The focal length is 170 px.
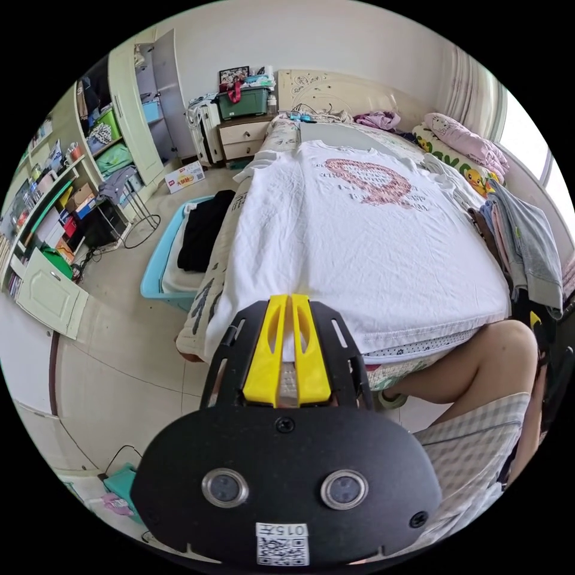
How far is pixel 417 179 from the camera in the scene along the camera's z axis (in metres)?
0.350

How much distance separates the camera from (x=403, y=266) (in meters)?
0.183

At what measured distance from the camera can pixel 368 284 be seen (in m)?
0.169

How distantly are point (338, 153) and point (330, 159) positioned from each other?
0.290 feet

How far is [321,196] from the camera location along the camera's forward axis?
0.256m

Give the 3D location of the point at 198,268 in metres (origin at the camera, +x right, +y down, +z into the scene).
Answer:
(-0.284, -0.076, 0.479)

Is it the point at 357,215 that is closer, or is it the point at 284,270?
the point at 284,270

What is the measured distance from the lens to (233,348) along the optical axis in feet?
0.257

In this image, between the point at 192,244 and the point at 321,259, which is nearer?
the point at 321,259

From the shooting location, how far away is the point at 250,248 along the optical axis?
200 mm

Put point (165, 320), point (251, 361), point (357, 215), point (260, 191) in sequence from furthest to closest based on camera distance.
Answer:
1. point (165, 320)
2. point (260, 191)
3. point (357, 215)
4. point (251, 361)

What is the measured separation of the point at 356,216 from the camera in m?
0.229

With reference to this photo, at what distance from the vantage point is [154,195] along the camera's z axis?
4.005 feet

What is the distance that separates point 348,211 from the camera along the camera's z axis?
0.769 ft

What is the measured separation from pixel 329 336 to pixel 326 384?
0.090 feet

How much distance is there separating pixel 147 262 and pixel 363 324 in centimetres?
116.2

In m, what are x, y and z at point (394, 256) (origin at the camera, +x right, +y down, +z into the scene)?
(0.137, -0.048, 0.191)

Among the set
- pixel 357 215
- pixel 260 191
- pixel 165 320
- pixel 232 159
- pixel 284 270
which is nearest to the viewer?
pixel 284 270

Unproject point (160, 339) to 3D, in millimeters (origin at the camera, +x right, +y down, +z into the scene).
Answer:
(-576, 207, 602)

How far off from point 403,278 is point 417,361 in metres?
0.112

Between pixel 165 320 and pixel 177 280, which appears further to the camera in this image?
pixel 165 320

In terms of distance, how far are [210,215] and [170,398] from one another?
71.7 cm

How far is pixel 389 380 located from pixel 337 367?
0.184m
